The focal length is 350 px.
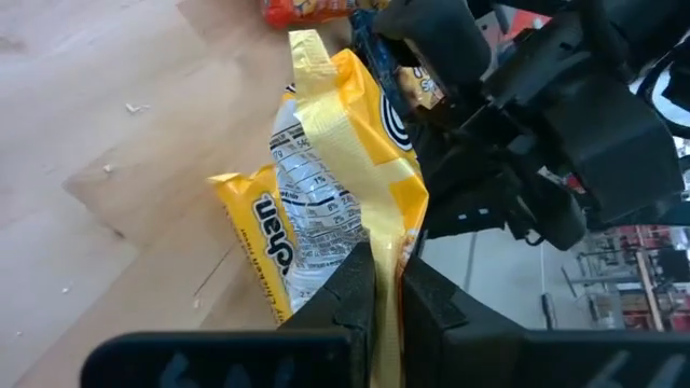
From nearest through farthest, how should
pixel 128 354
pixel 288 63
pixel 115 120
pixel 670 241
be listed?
pixel 128 354
pixel 115 120
pixel 288 63
pixel 670 241

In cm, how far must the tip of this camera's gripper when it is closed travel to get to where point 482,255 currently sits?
288.1

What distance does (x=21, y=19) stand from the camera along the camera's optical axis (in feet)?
0.497

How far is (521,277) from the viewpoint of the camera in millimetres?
3368

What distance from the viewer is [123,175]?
6.61 inches

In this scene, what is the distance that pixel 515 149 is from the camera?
0.179 metres

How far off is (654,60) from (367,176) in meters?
0.172

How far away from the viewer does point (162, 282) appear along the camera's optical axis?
6.69 inches

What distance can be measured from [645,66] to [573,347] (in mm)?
200

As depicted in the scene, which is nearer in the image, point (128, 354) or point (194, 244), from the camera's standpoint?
point (128, 354)

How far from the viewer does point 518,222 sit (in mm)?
236

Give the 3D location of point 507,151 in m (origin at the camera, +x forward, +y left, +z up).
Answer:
(0.182, -0.083, 0.024)

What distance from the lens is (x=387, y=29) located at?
15.2 cm

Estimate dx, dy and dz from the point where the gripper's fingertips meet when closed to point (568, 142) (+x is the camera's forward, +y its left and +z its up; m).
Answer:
(0.039, -0.084, 0.042)

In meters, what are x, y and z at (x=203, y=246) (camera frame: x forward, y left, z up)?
(0.190, 0.079, -0.027)

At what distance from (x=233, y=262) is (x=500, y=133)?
0.534 ft

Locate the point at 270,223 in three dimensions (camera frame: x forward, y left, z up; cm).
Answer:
(18.8, 4.2, -1.4)

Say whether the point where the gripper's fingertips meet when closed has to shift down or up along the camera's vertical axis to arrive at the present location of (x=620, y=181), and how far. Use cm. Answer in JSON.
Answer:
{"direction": "up", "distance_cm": 2.6}

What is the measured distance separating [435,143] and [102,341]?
0.609ft

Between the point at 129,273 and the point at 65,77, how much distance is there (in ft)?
0.311

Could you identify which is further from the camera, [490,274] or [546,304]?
[546,304]

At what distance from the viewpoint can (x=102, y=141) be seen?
6.47 inches

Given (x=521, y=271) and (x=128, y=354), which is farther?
(x=521, y=271)

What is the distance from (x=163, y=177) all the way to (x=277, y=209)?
0.062m

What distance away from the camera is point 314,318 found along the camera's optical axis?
2.45 inches

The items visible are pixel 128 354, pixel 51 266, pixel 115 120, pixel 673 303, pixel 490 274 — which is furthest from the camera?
pixel 673 303

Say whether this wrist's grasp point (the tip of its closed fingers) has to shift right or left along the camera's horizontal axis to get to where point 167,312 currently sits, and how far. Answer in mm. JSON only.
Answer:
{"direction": "left", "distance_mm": 98}
